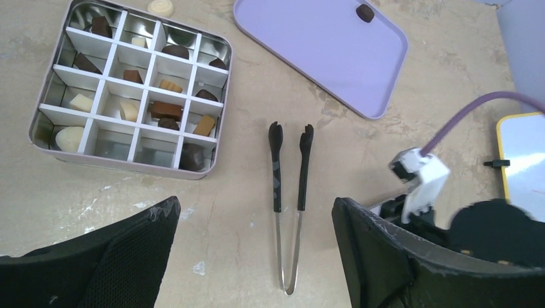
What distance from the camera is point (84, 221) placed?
0.309 m

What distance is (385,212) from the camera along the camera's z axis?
31.4 centimetres

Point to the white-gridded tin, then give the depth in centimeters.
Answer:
(123,165), 30.1 centimeters

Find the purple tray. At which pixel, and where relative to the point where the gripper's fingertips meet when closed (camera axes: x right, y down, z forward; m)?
[322,58], offset (0.086, -0.194, 0.323)

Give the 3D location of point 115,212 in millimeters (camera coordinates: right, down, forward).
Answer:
(-189, 65, 321)

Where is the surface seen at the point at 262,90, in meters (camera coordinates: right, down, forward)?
(-0.021, -0.101, 0.422)

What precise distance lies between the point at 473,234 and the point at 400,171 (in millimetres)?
93

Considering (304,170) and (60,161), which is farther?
(304,170)

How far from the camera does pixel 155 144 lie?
330mm

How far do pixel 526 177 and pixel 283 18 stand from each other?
556 mm

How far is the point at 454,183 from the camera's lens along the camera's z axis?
533 mm

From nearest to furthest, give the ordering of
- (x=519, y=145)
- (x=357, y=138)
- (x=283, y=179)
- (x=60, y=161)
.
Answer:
1. (x=60, y=161)
2. (x=283, y=179)
3. (x=357, y=138)
4. (x=519, y=145)

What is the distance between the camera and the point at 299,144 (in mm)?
427

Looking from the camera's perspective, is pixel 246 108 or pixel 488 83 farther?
pixel 488 83

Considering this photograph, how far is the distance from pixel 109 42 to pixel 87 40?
0.86 inches

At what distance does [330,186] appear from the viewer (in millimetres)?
432

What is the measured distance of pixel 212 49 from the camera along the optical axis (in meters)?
0.368

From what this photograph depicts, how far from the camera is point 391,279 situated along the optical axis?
0.278 feet

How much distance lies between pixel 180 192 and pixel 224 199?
0.189 ft
